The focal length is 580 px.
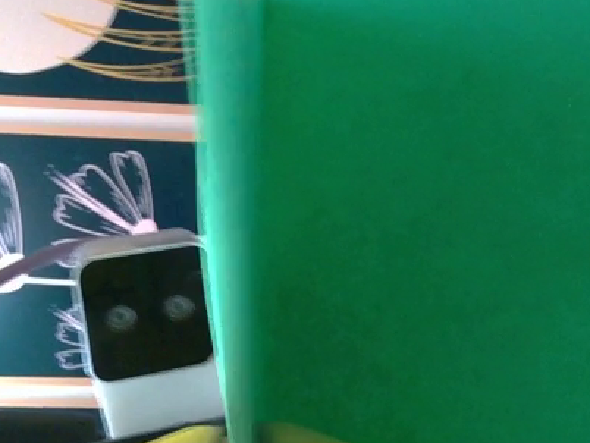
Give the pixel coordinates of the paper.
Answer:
(465, 206)

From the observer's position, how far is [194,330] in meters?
0.186

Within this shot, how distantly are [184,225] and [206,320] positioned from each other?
514 millimetres

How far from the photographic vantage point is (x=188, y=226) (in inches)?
27.16

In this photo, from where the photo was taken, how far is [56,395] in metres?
0.679

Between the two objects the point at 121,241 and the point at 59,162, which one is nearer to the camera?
the point at 121,241

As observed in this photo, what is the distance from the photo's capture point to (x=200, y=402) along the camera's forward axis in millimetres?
193

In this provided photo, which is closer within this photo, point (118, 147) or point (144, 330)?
point (144, 330)

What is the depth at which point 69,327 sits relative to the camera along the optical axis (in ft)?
2.180

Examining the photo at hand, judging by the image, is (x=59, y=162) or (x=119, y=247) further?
(x=59, y=162)

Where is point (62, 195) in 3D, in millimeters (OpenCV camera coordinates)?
(-273, -30, 657)

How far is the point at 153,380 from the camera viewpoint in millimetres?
185

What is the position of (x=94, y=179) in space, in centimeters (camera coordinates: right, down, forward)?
(-23.5, -4.9, 66.2)

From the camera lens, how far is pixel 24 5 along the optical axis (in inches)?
24.22

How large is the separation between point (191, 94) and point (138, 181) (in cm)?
11.8

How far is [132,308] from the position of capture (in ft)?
0.583

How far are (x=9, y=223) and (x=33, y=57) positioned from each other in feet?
0.632

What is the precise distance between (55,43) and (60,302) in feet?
0.978
